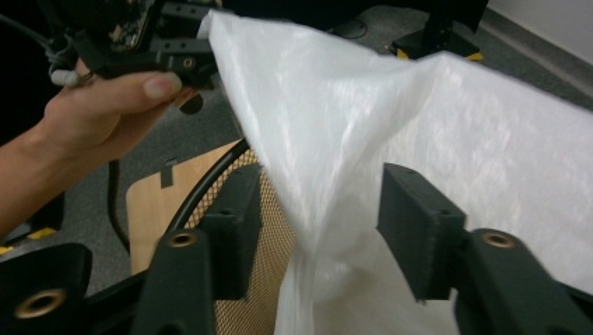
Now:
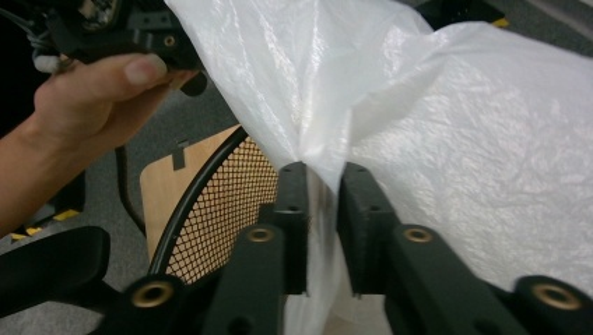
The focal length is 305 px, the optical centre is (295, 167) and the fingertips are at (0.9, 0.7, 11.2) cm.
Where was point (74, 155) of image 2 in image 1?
[74, 165]
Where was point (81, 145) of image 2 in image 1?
[83, 156]
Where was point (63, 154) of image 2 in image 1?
[63, 164]
